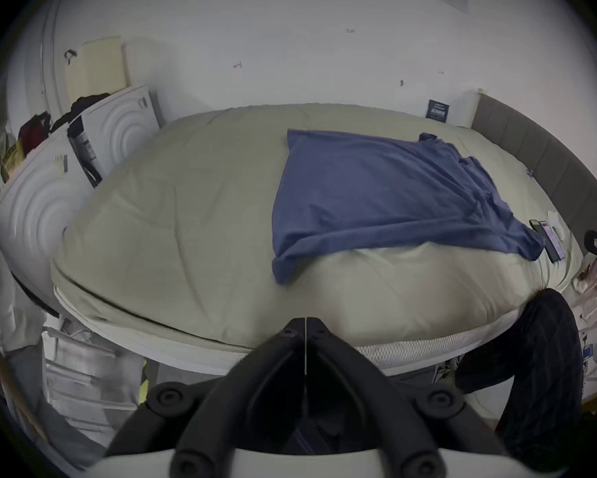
depth of the spot at pixel 206,149:
49.7 centimeters
closer to camera (the spot at pixel 187,278 vs the spot at pixel 308,83):
the spot at pixel 187,278
range the spot at pixel 187,278 to the spot at pixel 198,198:
17.9 centimeters
camera range to the spot at pixel 281,75:
83.7 centimeters
est. distance the spot at pixel 308,83 to the spot at pixel 206,149:
79.5 centimeters
farther from viewpoint the spot at pixel 300,83 vs the spot at pixel 198,198:
the spot at pixel 300,83
dist the spot at pixel 300,83 to the spot at pixel 281,75:
12.2 centimeters
